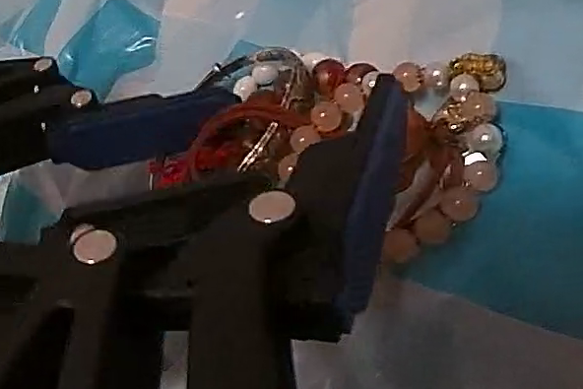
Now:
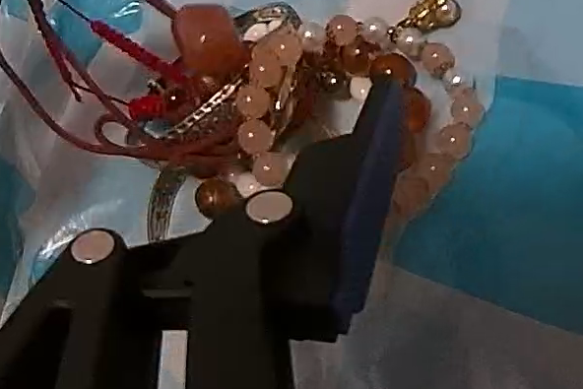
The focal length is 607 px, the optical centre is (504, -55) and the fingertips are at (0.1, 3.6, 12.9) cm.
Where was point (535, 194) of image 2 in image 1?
[525, 209]
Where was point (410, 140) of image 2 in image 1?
[411, 162]
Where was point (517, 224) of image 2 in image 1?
[510, 235]
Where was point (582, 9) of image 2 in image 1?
[565, 37]
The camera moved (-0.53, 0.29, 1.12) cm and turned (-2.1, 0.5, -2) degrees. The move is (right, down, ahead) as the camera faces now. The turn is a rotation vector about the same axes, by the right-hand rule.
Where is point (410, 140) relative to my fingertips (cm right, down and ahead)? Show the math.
Match in image 1: (411, 162)
Lens distortion: too large to triangulate
Depth ≈ 13.8 cm
Right of the camera ≈ -2.2 cm
Down from the camera ≈ 4.6 cm
Offset = (right, down, depth) - fingertips = (-2.2, 4.6, 13.8) - (0.1, 3.6, 12.9) = (-2.3, 1.0, 0.9) cm
Between the fingers? maybe
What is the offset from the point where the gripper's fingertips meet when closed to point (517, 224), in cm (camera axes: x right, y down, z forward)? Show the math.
Match in image 1: (510, 235)
Lens distortion: too large to triangulate
Depth ≈ 11.4 cm
Right of the camera ≈ 0.3 cm
Down from the camera ≈ 5.7 cm
Offset = (right, down, depth) - fingertips = (0.3, 5.7, 11.4) - (0.1, 3.6, 12.9) = (0.2, 2.1, -1.5) cm
Between the fingers? maybe
